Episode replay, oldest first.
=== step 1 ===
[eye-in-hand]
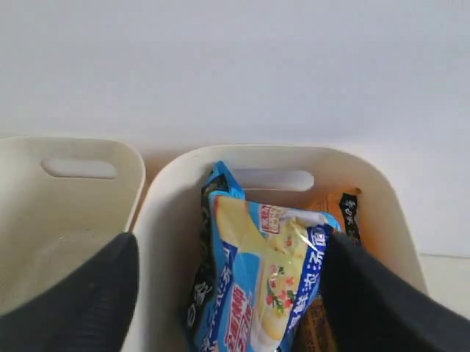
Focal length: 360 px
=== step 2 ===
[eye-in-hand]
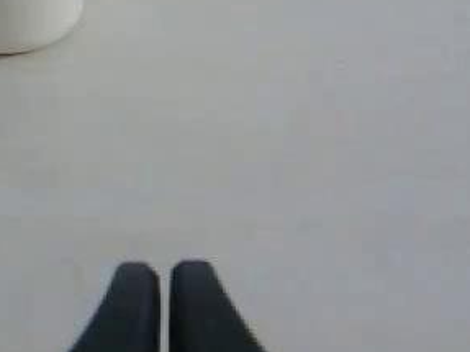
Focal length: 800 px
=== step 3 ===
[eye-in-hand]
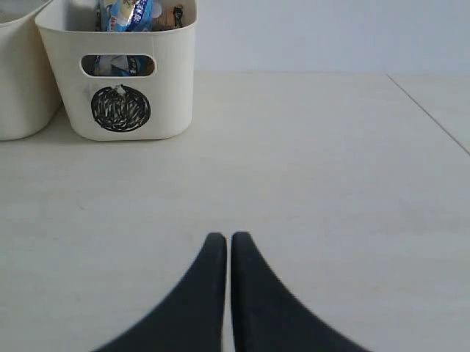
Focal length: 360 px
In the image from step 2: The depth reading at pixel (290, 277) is 13.7 inches.
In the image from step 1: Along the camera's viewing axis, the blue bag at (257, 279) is 8.3 inches out.
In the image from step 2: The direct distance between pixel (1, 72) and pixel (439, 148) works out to 9.5 inches.
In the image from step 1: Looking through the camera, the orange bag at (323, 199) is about 11.7 inches away.
